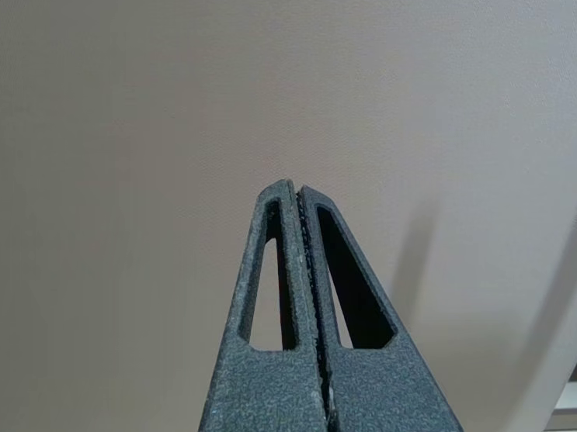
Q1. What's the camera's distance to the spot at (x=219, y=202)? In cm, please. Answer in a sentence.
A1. The estimated depth of the spot at (x=219, y=202) from the camera is 44.1 centimeters.

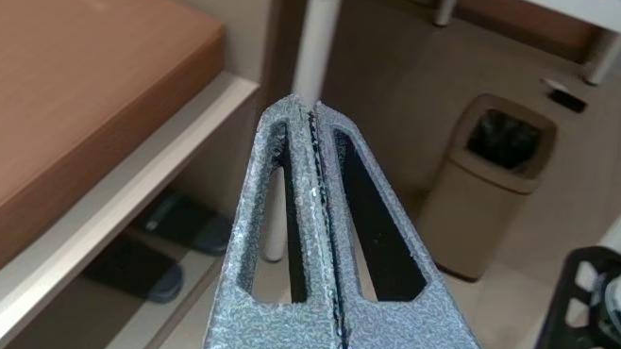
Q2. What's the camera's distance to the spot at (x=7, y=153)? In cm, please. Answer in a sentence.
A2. The estimated depth of the spot at (x=7, y=153) from the camera is 58.1 centimeters.

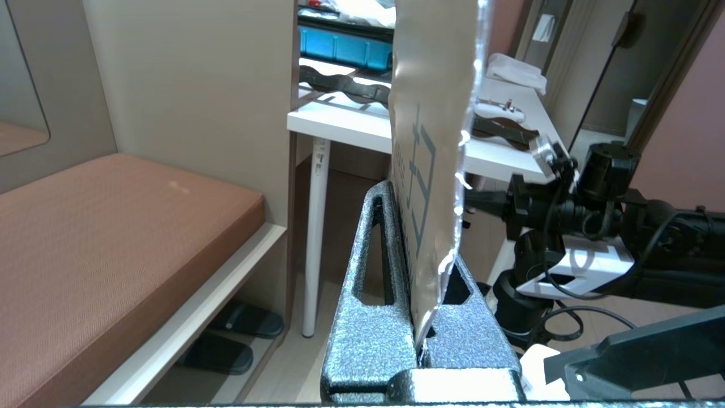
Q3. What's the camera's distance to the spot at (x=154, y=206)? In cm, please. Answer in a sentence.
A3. The estimated depth of the spot at (x=154, y=206) from the camera is 74.9 centimeters.

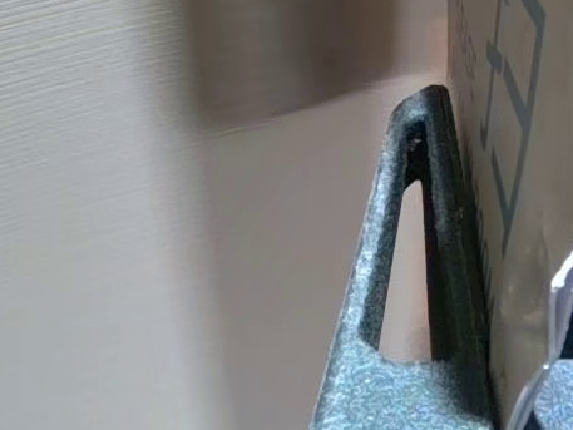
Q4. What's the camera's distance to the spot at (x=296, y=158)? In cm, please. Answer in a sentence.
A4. The estimated depth of the spot at (x=296, y=158) from the camera is 26.4 centimeters.

